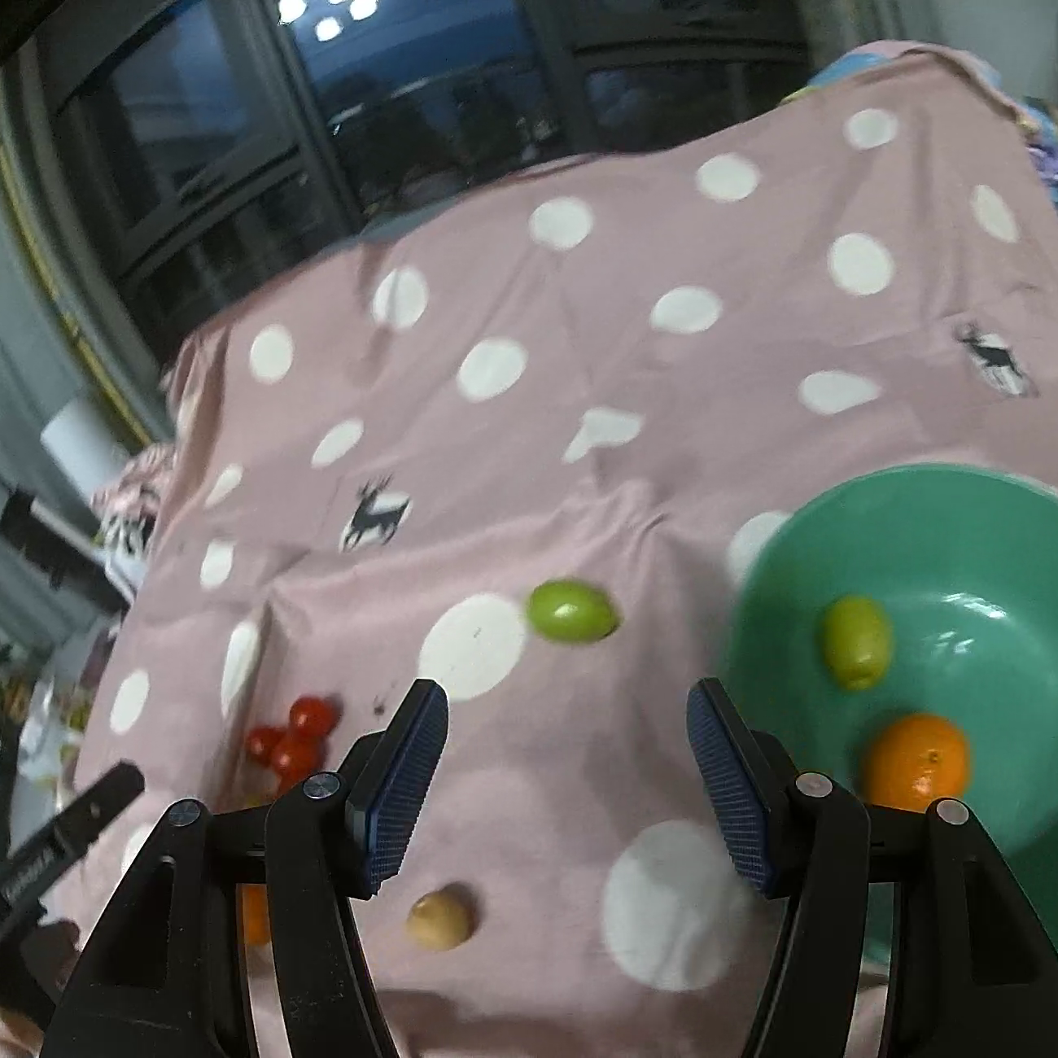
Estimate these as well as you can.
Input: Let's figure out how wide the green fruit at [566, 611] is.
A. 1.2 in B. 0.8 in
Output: A
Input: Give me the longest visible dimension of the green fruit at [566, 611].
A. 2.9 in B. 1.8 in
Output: B
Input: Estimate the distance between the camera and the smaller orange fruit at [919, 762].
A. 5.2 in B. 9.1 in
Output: A
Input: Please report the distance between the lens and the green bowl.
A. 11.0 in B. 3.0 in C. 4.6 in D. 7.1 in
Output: D
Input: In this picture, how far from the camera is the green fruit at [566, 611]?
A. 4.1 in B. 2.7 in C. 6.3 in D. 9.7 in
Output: D
